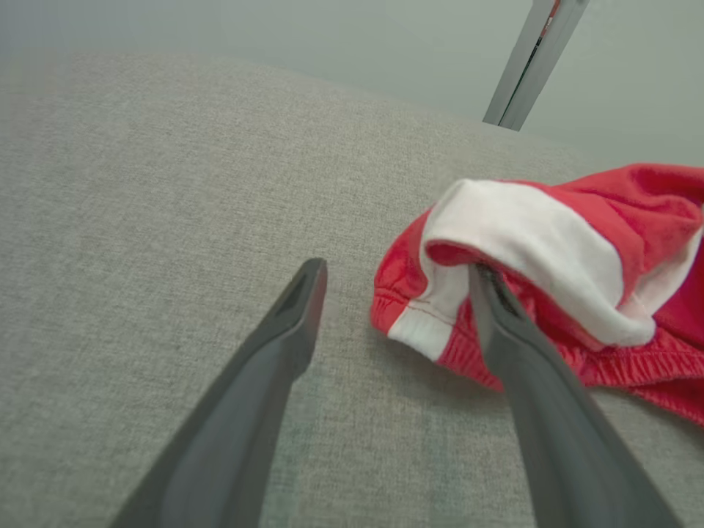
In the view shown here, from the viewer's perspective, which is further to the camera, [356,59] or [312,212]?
[356,59]

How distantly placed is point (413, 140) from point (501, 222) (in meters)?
0.201

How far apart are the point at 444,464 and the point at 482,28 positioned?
0.620 m

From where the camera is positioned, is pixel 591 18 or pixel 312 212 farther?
pixel 591 18

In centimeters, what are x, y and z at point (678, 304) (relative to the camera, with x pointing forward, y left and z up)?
(15.4, -15.7, -2.0)

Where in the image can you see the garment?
(649, 241)

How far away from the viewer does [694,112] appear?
54.6 cm

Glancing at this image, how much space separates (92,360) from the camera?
0.440 ft

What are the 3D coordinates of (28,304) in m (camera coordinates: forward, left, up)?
(0.144, 0.123, -0.016)

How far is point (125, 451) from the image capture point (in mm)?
119

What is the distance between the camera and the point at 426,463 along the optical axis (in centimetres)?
12.6

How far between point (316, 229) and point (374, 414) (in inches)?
3.80

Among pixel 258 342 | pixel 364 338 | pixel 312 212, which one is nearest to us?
pixel 258 342

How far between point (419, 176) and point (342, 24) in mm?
458

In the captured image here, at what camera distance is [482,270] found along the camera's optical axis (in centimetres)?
9.5

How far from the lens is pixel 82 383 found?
0.129 meters

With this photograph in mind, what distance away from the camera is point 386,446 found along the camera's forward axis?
0.128 metres

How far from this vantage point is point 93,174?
19.5 cm
